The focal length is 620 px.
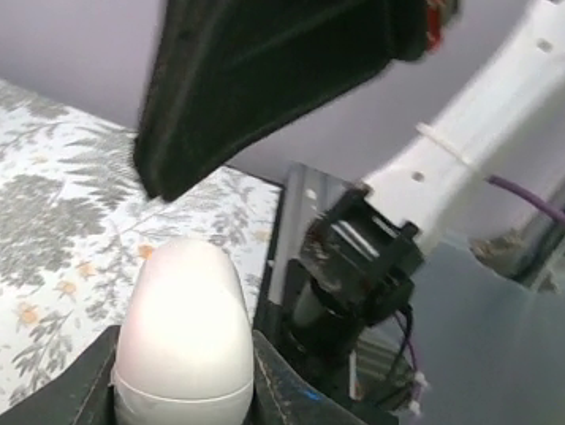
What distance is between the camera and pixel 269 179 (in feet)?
2.658

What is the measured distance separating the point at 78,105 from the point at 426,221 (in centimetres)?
48.5

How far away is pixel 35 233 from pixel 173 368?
18.82 inches

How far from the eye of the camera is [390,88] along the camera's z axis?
2.418 ft

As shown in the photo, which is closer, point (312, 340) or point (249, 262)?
point (312, 340)

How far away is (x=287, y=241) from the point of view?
661 millimetres

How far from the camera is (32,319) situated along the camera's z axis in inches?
17.91

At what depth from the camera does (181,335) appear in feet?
0.325

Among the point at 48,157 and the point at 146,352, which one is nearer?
the point at 146,352

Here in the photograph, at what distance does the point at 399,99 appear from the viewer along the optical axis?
2.434 feet

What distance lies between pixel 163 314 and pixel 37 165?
0.555 meters

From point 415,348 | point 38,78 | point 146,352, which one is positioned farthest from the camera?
point 38,78

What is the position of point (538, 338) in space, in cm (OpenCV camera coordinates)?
(27.4, 13.7, 70.5)

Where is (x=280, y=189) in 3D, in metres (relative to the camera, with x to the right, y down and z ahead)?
(-0.004, -0.026, 0.747)

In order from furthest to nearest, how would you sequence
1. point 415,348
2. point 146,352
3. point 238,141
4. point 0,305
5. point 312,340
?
1. point 415,348
2. point 312,340
3. point 0,305
4. point 238,141
5. point 146,352

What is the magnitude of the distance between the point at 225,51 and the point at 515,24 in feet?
1.982

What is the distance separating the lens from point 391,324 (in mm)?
619

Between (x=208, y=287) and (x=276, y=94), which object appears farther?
(x=276, y=94)

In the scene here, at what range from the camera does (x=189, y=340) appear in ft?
0.323

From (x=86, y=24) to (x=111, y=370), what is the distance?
677 millimetres

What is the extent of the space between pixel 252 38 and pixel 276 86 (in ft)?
0.056

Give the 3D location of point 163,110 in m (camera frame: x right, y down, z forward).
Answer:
(-0.030, -0.026, 0.156)

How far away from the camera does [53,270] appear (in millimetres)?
503
